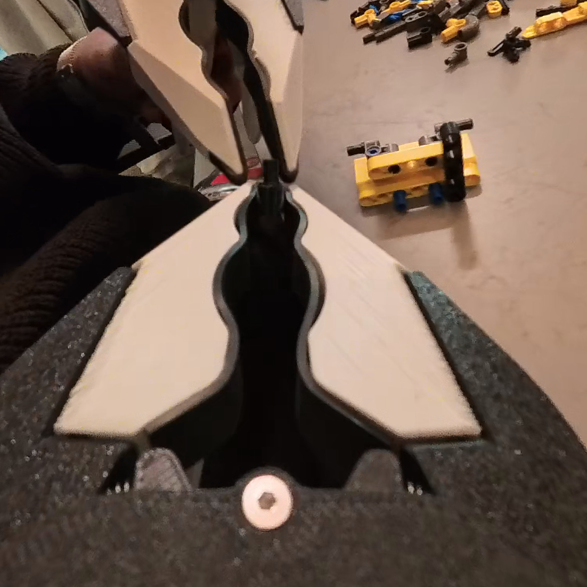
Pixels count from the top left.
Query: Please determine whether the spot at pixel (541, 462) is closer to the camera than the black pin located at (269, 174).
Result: Yes.
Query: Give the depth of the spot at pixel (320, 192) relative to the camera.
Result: I'd say 9.0 inches.
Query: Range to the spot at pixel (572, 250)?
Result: Approximately 6.5 inches.
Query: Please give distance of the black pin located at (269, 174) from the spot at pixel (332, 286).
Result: Straight line: 2.2 inches.
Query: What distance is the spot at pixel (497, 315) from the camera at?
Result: Somewhere near 6.4 inches.
